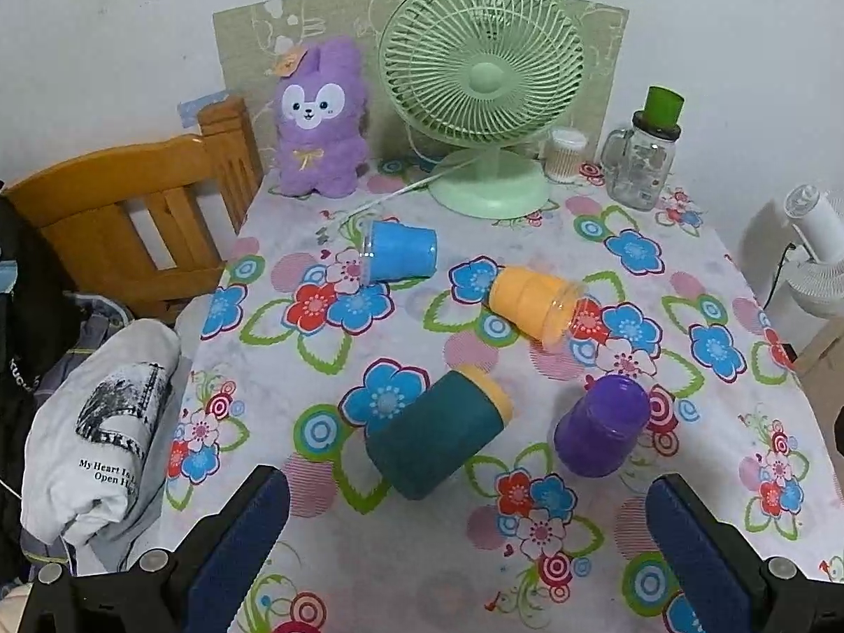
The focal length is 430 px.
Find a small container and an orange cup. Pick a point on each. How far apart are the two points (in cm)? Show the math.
Small container: at (396, 251), depth ≈ 43.5 cm
Orange cup: at (536, 302), depth ≈ 39.2 cm
Gap across the image ≈ 14.8 cm
Depth gap = 43.5 − 39.2 = 4.3 cm
Distance = √(gap across the image² + depth gap²) = √(14.8² + 4.3²) = 15.4 cm
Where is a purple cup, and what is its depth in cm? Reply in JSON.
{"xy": [598, 431], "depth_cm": 30.1}
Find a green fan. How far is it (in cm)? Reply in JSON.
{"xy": [482, 56], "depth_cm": 33.9}
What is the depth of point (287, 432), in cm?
36.1
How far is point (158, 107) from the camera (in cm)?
47.7
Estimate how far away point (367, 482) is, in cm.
34.0
